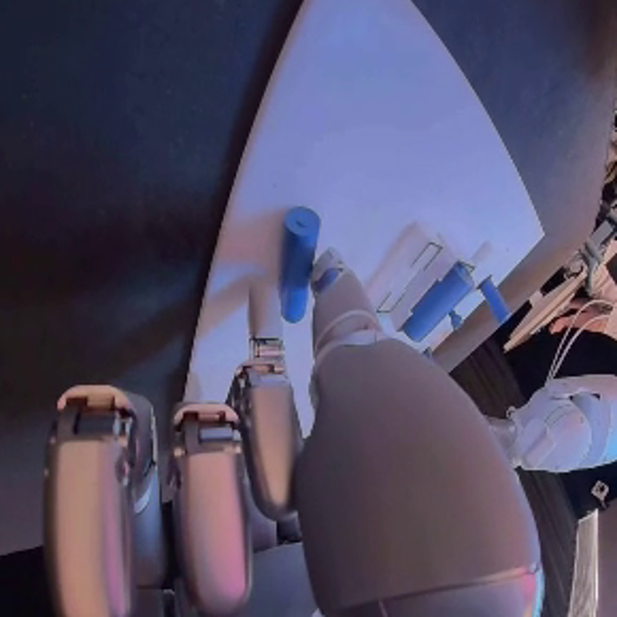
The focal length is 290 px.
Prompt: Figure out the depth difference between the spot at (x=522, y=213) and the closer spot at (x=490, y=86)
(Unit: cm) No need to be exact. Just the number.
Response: 11

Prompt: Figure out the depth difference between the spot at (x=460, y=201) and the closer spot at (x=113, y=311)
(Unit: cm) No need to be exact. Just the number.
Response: 6

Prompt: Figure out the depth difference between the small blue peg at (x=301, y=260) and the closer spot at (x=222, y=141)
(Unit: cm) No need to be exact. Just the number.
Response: 3

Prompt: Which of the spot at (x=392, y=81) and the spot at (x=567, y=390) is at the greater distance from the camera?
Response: spot at (x=567, y=390)

